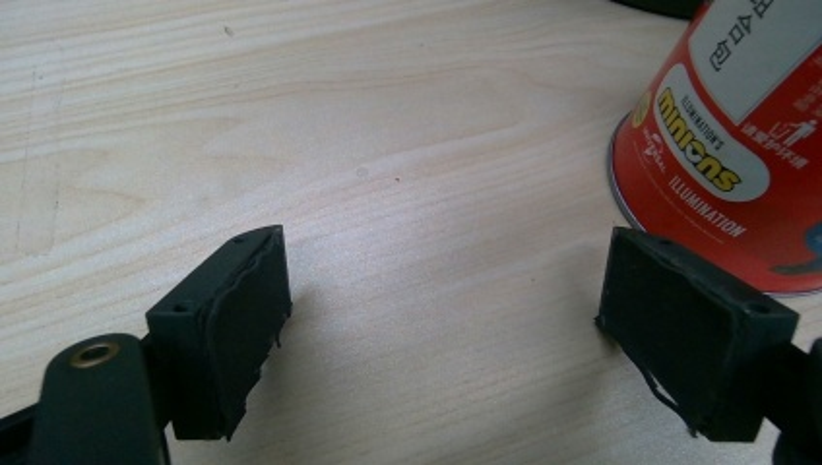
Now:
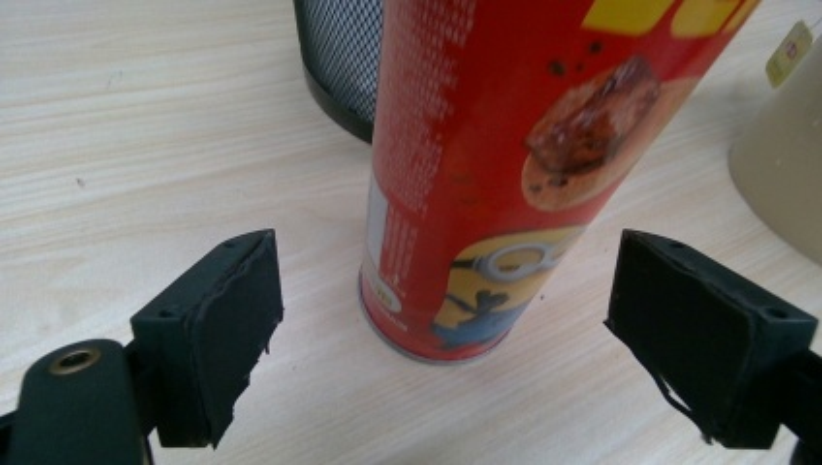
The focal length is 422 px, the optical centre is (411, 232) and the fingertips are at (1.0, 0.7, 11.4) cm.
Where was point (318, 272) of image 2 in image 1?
[547, 152]
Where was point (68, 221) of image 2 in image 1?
[219, 75]
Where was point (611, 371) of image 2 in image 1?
out of view
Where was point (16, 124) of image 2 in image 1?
out of view
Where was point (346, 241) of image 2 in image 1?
[579, 115]
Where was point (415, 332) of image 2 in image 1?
[761, 239]
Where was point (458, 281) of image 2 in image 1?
out of view
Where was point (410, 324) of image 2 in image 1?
[762, 224]
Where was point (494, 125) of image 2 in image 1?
out of view
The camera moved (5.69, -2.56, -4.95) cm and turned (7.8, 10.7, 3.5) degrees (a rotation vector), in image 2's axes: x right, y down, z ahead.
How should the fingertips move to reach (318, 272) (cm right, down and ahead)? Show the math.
In image 1: (547, 152)
Lens distortion: small
Corrected for the turn = (547, 152) rotated by (-7.8, -10.7, -3.5) degrees = (459, 207)
Disparity in x = 459 - 318 = 141 px
Pixels from centre = 459 - 411 = 48 px
Depth = (focal length · move right - pixels from centre · move ahead) / disparity = (422 · 5.69 - 48 · (-4.95)) / 141 = (2401.18 - (-237.6)) / 141 = 2638.78 / 141 = 18.7 cm
Right of the camera = (x - centre x) · depth / focal length = (318 - 411) · 18.7 / 422 = -4.1 cm
Down from the camera = (y - centre y) · depth / focal length = (272 - 232) · 18.7 / 422 = 1.8 cm
From the fingertips = (right, down, depth) - fingertips = (-4.1, 1.8, 18.7) - (1.0, 0.7, 11.4) = (-5.1, 1.1, 7.3) cm
Would the fingertips close on that exact spot? no
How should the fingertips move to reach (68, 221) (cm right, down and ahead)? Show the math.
In image 1: (219, 75)
Lens distortion: small
Corrected for the turn = (219, 75) rotated by (-7.8, -10.7, -3.5) degrees = (116, 139)
Disparity in y = 139 - 221 = -82 px
Pixels from centre = 139 - 232 = -93 px
Depth = (focal length · move down - pixels from centre · move ahead) / disparity = (422 · (-2.56) - (-93) · (-4.95)) / (-82) = (-1080.32 - 460.35) / (-82) = -1540.67 / (-82) = 18.8 cm
Right of the camera = (x - centre x) · depth / focal length = (68 - 411) · 18.8 / 422 = -15.3 cm
Down from the camera = (y - centre y) · depth / focal length = (221 - 232) · 18.8 / 422 = -0.5 cm
From the fingertips = (right, down, depth) - fingertips = (-15.3, -0.5, 18.8) - (1.0, 0.7, 11.4) = (-16.3, -1.2, 7.4) cm
Would the fingertips close on that exact spot? no
